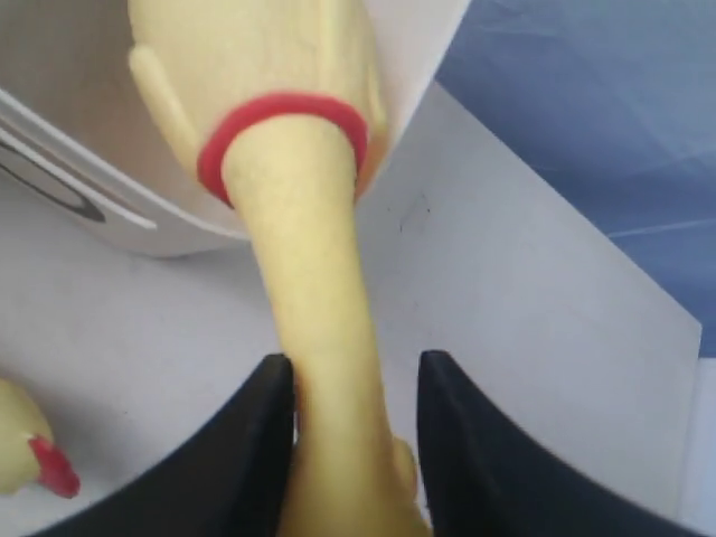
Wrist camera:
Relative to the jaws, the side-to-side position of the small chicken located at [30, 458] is twelve centimetres to the left.
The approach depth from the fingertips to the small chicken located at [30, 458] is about seven centimetres.
